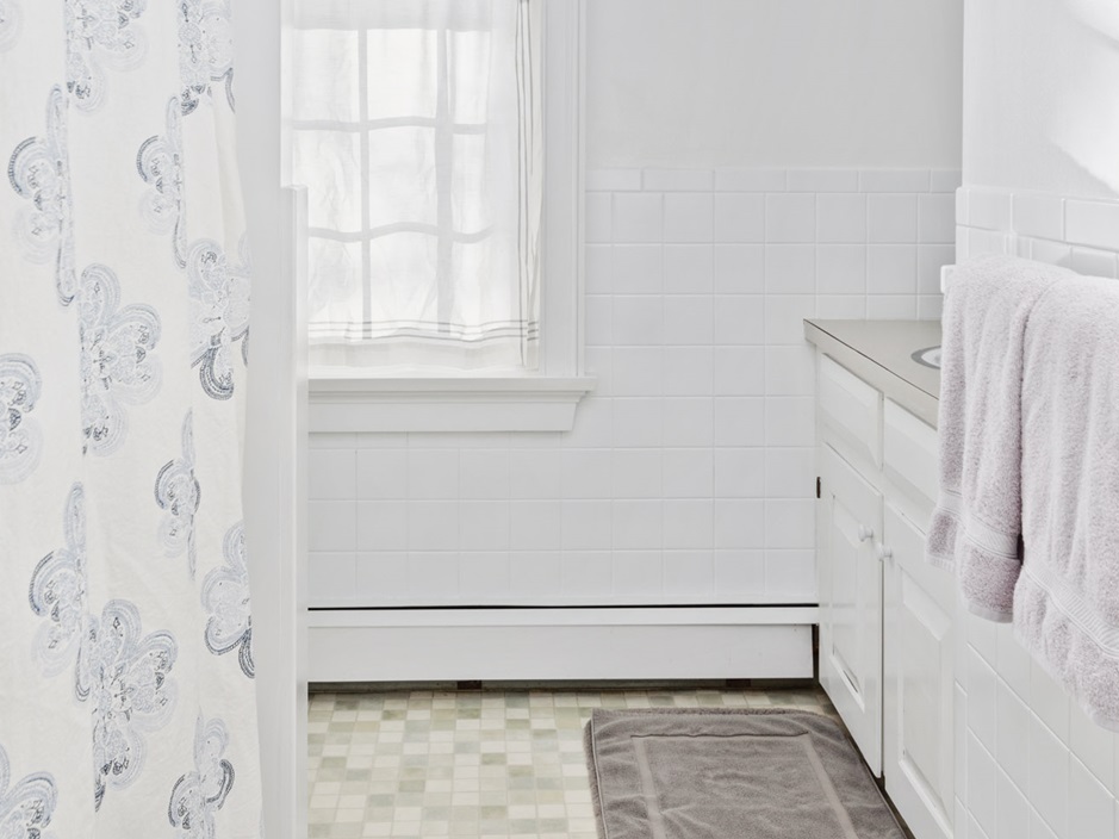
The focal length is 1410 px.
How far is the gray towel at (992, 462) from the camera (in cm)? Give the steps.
Edges: (1029, 260), (969, 610)
Actual size: about 37.6 cm
Size in the image = sqrt((1029 - 969)^2 + (610 - 260)^2) = 355 px
Depth = focal length * actual size / size in the image = 1410 * 37.6 / 355 = 149.3 cm
